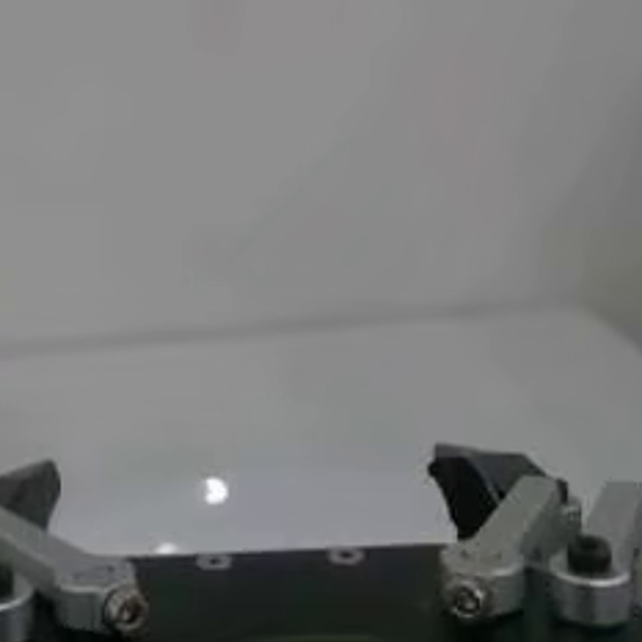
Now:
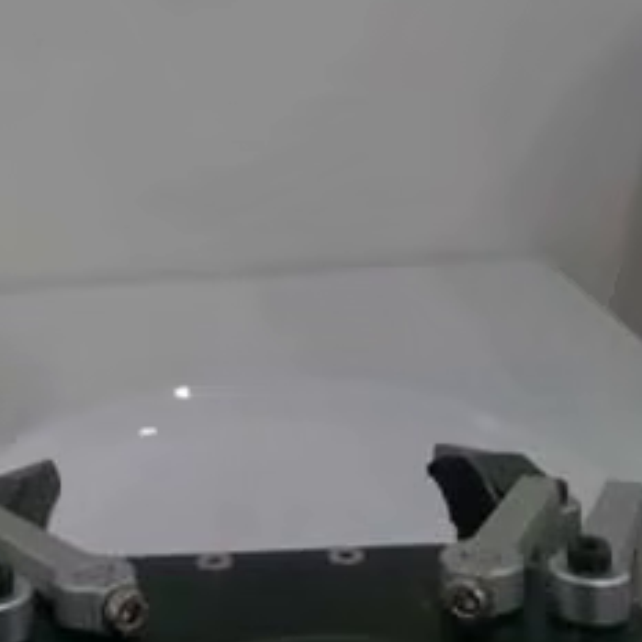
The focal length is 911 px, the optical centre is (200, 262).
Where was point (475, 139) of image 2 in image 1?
[514, 185]
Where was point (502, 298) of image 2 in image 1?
[550, 360]
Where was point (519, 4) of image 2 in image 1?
[559, 41]
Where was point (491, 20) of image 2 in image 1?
[530, 59]
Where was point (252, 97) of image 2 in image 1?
[273, 147]
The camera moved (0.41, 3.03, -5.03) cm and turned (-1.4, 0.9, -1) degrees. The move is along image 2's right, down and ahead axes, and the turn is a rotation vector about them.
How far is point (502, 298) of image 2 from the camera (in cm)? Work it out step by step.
In image 1: (550, 360)
Lens distortion: small
With the camera's turn undone = (550, 360) rotated by (1.4, -0.9, 1) degrees = (531, 343)
Parallax in y = 343 - 298 = 45 px
Pixels from centre = 343 - 262 = 81 px
Depth = (focal length * move down - pixels from centre * move ahead) / parallax = (911 * 3.03 - 81 * (-5.03)) / 45 = (2760.33 - (-407.43)) / 45 = 3167.76 / 45 = 70.4 cm
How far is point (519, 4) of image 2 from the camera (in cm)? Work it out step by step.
In image 1: (559, 41)
Lens distortion: small
With the camera's turn undone = (559, 41) rotated by (1.4, -0.9, 1) degrees = (549, 25)
Parallax in x = 549 - 519 = 30 px
Pixels from centre = 549 - 200 = 349 px
Depth = (focal length * move right - pixels from centre * move ahead) / parallax = (911 * 0.41 - 349 * (-5.03)) / 30 = (373.51 - (-1755.47)) / 30 = 2128.98 / 30 = 71.0 cm
